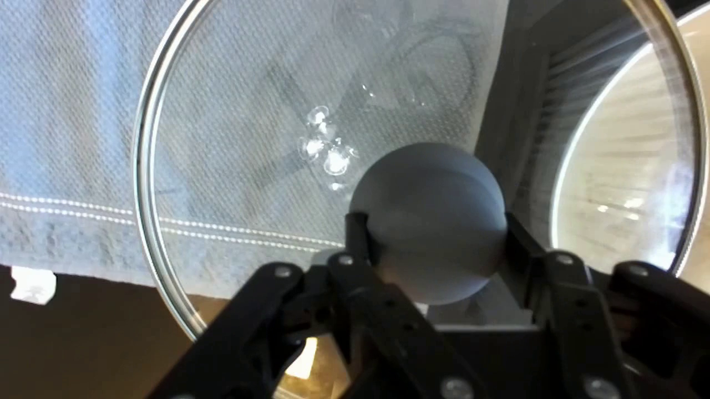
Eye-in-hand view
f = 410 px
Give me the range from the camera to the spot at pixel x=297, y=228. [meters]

About 0.340 meters.

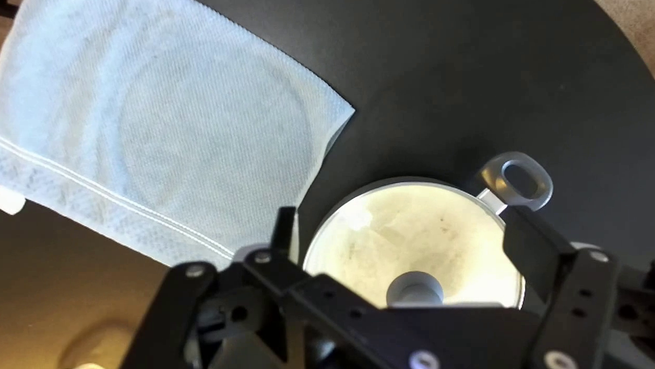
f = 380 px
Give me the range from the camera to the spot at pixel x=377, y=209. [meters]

About 0.513 meters.

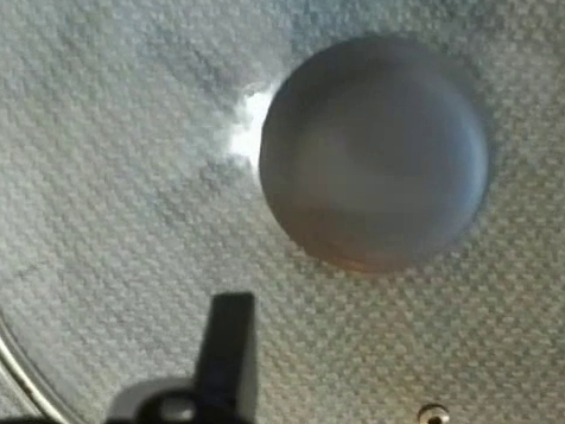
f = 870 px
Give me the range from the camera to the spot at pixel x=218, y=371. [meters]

About 0.129 meters.

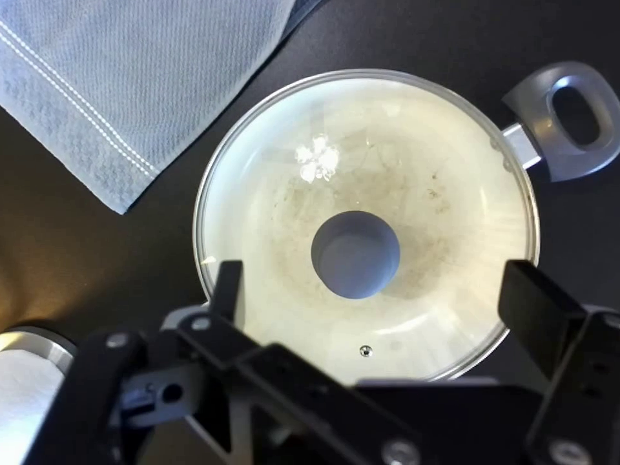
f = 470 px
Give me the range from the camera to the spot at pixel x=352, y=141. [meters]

About 0.426 meters.

